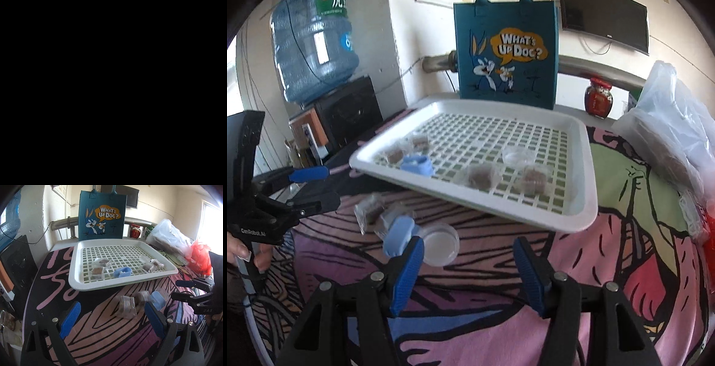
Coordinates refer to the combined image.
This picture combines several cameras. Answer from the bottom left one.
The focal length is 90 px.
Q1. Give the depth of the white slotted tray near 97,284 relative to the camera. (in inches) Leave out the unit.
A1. 5.8

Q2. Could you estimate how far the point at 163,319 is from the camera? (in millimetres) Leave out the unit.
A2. 67

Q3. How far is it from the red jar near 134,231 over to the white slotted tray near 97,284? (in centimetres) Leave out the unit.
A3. 52.7

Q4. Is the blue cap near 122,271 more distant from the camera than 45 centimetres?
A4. No.

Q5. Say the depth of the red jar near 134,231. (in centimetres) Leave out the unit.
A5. 51.1

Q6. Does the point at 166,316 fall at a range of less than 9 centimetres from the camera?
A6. No.

